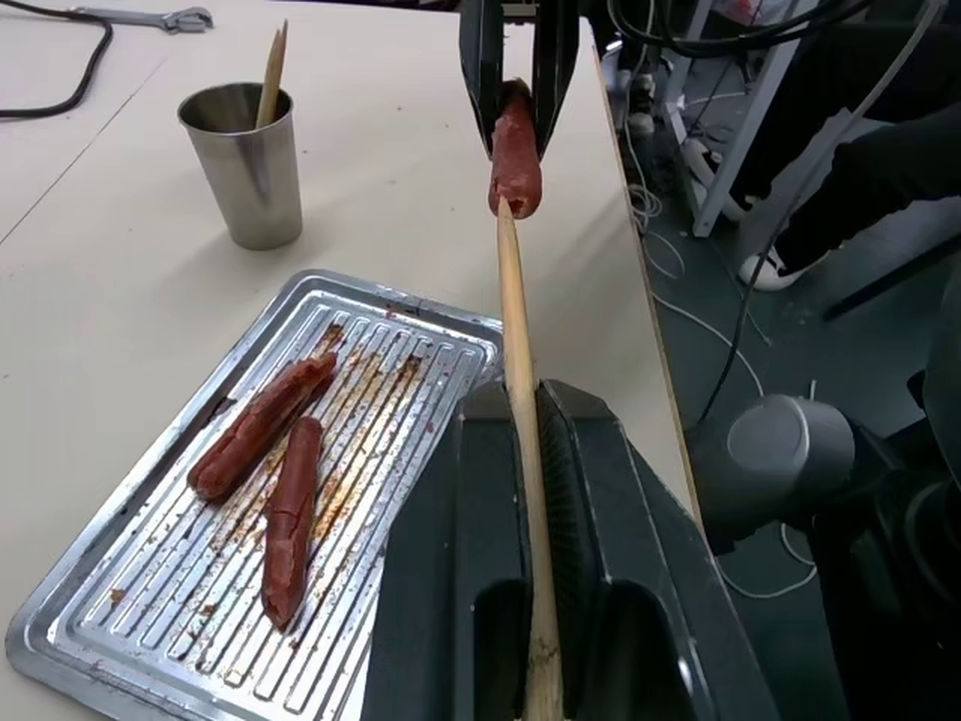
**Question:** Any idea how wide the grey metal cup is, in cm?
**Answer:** 5.5 centimetres.

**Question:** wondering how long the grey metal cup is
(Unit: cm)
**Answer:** 9.7 centimetres.

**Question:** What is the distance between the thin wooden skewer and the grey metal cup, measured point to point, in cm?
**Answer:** 29.0 centimetres.

